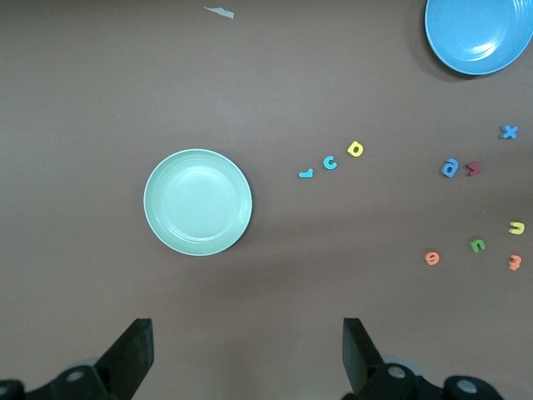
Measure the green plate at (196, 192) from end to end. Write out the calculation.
True size ~ 19.8 cm
Opposite edges: (144, 202), (251, 202)
Apparent size = 251 - 144 = 107 px
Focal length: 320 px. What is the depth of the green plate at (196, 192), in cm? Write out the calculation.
Depth = focal length * true size / apparent size = 320 * 19.8 / 107 = 59.2 cm
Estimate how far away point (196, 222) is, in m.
0.61
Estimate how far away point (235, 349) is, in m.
0.66
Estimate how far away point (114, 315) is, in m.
0.64
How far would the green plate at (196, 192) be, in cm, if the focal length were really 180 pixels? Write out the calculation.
Depth = focal length * true size / apparent size = 180 * 19.8 / 107 = 33.3 cm
